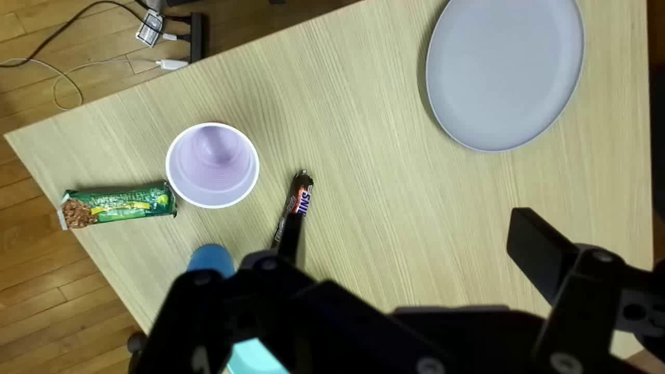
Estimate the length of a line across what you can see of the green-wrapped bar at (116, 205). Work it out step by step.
Actual size ≈ 4.0 cm
Opposite edges: (114, 188), (118, 220)
Size in pixels = sqrt((118 - 114)^2 + (220 - 188)^2) = 32 px
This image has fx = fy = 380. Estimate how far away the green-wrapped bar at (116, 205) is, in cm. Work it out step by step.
Distance from the camera = focal length * actual size / size in pixels = 380 * 4.0 / 32 = 47.5 cm
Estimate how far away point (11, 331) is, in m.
1.23
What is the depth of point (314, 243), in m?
0.59
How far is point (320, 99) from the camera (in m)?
0.52
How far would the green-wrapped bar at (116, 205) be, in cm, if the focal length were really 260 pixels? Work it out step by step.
Distance from the camera = focal length * actual size / size in pixels = 260 * 4.0 / 32 = 32.5 cm
